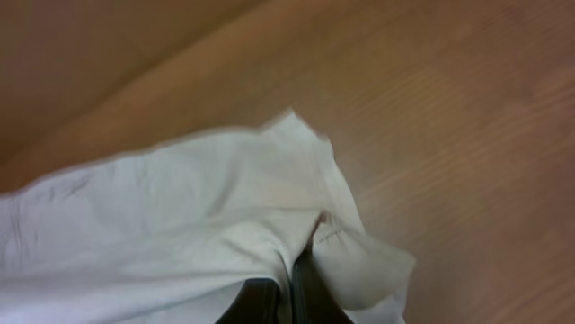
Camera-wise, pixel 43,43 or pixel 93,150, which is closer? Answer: pixel 43,43
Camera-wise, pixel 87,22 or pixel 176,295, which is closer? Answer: pixel 176,295
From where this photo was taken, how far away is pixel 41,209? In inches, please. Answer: 17.1 inches
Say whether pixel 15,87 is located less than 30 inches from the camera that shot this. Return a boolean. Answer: true
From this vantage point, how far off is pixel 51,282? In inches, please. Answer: 15.3 inches
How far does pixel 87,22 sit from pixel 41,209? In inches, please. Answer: 11.2 inches
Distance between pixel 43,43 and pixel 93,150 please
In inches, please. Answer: 6.5 inches
